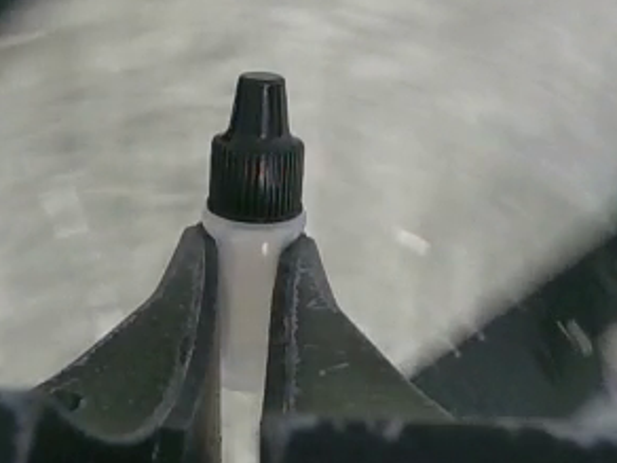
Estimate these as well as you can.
Along the camera's viewing axis, the spot at pixel 32,332 is 36 cm out.
Looking through the camera, the spot at pixel 480,381 is about 53 cm away.
From where the picture was taken, the spot at pixel 501,352 is about 53 cm away.
Relative to the camera, the spot at pixel 328,125 sits at a depth of 42 cm.
The scene depth at the spot at pixel 318,318 is 10 cm.
The camera is separated from the spot at pixel 605,13 by 53 cm.
The spot at pixel 573,218 is at a depth of 55 cm.
Going straight from the spot at pixel 32,332 to the spot at pixel 480,381 covers 29 cm.
